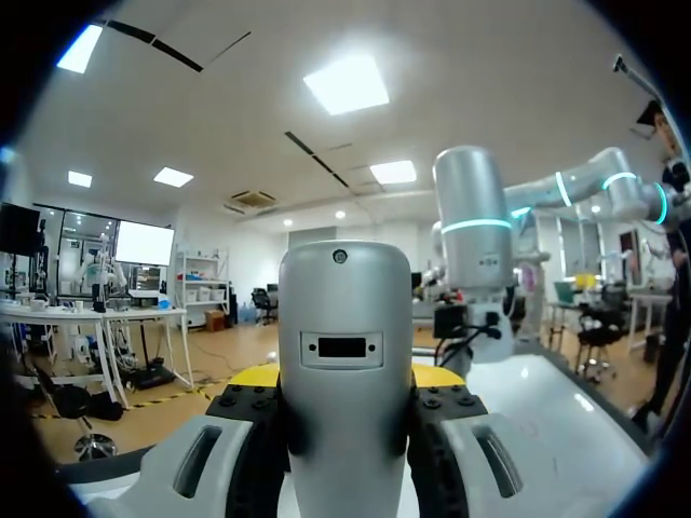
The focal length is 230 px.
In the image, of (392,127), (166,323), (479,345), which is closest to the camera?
(479,345)

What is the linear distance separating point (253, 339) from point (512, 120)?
484.9 cm

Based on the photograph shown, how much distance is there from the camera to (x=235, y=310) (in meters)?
4.676

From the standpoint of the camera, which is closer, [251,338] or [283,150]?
[283,150]

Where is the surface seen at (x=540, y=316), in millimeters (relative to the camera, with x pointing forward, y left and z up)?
(1605, -1825, -478)

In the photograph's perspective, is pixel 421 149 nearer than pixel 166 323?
No

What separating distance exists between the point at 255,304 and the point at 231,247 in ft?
4.761

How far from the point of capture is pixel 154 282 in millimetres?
1550

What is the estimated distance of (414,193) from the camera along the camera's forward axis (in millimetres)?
3856

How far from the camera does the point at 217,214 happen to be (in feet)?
14.803

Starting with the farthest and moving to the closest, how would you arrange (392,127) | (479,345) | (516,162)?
(516,162) → (392,127) → (479,345)

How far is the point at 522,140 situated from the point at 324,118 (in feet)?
7.892

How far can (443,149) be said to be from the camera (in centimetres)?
252.5

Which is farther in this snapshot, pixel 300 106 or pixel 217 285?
pixel 217 285

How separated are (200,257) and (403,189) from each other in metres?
4.194

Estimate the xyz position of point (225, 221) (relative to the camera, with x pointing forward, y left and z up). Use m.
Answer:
(4.690, 2.929, 1.060)

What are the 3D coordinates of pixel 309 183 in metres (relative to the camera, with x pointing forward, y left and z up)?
(3.621, 0.696, 1.397)

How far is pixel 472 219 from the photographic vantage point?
23.7cm

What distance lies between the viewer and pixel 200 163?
8.110 feet

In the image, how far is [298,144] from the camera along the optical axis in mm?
2425

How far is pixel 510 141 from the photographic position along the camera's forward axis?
2022mm

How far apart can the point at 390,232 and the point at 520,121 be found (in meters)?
3.792

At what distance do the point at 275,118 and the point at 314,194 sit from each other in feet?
7.159
